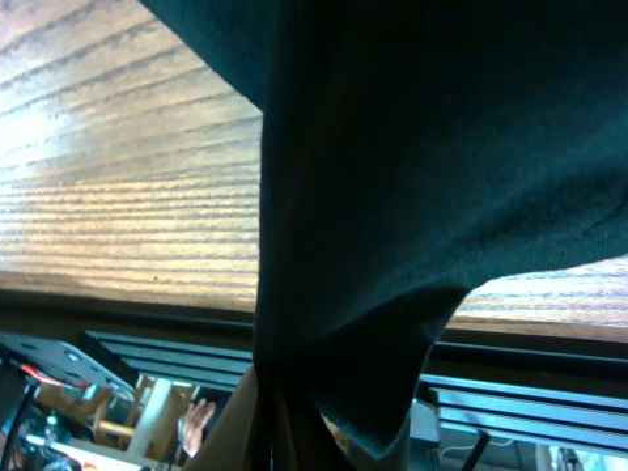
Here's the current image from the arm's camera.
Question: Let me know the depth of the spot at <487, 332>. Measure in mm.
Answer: 158 millimetres

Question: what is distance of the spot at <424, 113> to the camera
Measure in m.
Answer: 0.085 metres

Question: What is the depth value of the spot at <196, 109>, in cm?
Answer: 10.5 centimetres

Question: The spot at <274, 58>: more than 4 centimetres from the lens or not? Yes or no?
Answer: yes

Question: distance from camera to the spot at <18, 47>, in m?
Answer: 0.101 metres

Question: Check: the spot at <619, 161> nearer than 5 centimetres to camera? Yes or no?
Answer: no

